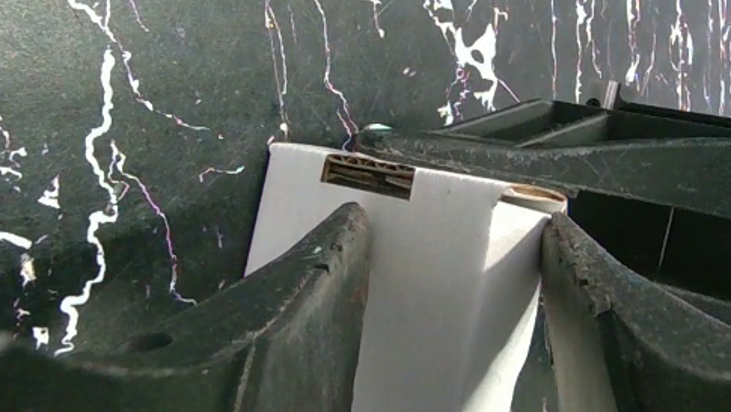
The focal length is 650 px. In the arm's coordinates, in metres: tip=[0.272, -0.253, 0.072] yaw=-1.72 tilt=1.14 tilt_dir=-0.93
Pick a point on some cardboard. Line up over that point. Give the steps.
Cardboard: at (454, 224)
Where the gripper would land: (279, 179)
Error right in the image ≈ -0.011 m (measured in the arm's xy plane; from this camera angle, the point appears right of the landing spot)
Error up in the image ≈ 0.002 m
Image right, in the arm's axes = (cos(yaw), sin(yaw)) = (cos(-1.72), sin(-1.72)) = (-0.149, -0.989)
Image up, in the arm's axes = (-sin(yaw), cos(yaw)) = (0.989, -0.149)
Move = error right * image right + error up * image up = -0.011 * (-0.149, -0.989) + 0.002 * (0.989, -0.149) = (0.004, 0.011) m
New position = tip + move = (0.272, -0.253) + (0.004, 0.011) = (0.276, -0.242) m
Length of the move = sqrt(0.004^2 + 0.011^2) = 0.012 m
Lined up to begin with (within 0.02 m)? 0.012 < 0.02, so yes
